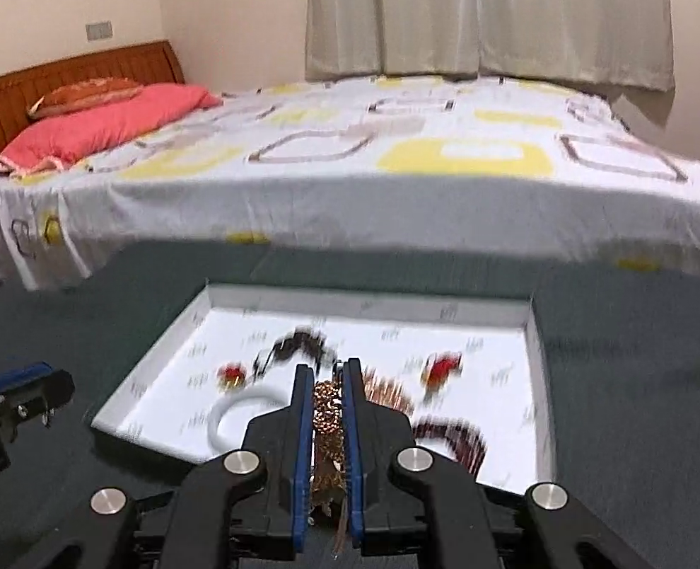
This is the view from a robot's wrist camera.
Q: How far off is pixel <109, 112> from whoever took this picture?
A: 123.5 centimetres
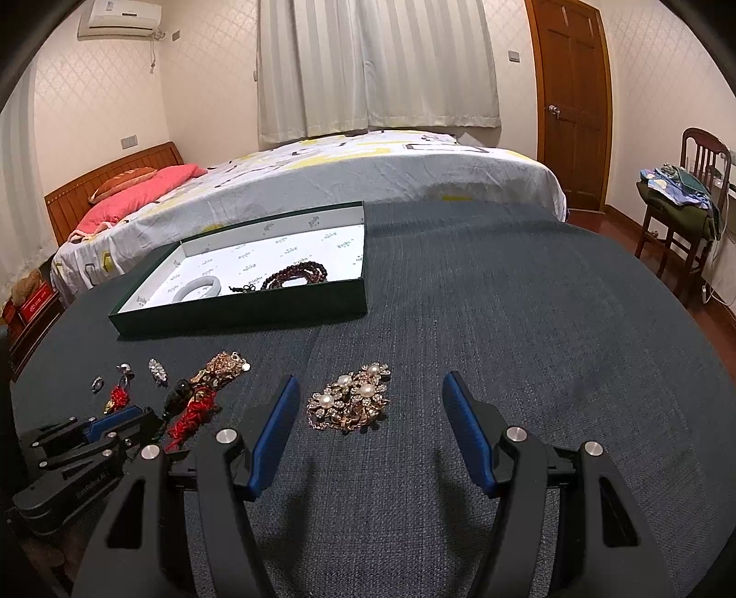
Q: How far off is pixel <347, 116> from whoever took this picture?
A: 153.5 centimetres
